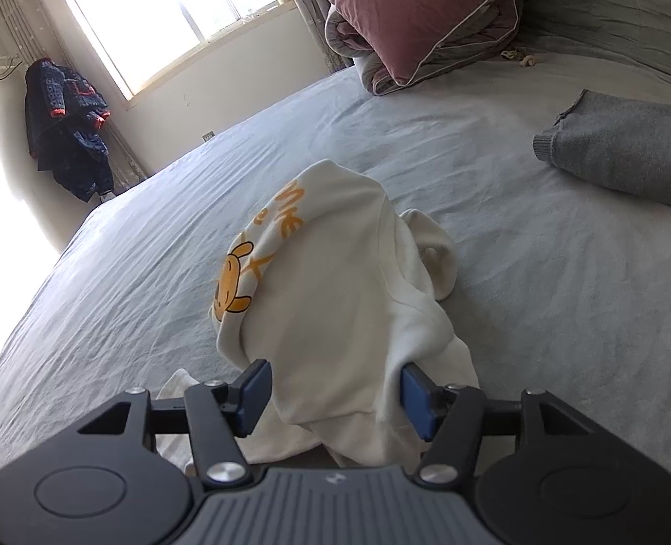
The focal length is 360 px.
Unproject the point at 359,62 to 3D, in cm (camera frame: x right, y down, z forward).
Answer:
(6.5, -55.4, 83.8)

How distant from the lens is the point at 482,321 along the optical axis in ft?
0.84

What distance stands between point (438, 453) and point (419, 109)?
0.67 m

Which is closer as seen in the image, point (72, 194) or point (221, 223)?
point (221, 223)

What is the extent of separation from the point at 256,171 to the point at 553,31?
79.3 cm

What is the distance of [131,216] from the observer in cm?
108.7

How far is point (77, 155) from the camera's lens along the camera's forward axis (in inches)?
73.49

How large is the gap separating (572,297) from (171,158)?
2.78 m

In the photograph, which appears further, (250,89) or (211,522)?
(250,89)

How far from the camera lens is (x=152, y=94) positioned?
2.13 meters

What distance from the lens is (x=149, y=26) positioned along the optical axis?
1.88 metres

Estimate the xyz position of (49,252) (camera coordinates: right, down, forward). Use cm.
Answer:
(-185.9, -14.4, 181.2)

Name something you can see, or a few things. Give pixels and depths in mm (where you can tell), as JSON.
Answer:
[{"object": "folded grey garment", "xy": [632, 152]}, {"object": "dark jacket", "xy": [67, 123], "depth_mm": 1765}]

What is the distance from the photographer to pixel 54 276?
114.3 centimetres

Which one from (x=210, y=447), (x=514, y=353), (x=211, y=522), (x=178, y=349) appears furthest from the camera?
(x=178, y=349)

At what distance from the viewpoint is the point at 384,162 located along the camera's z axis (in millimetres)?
510

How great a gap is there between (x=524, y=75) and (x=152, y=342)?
2.568 ft

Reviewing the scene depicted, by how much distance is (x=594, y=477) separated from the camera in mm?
45
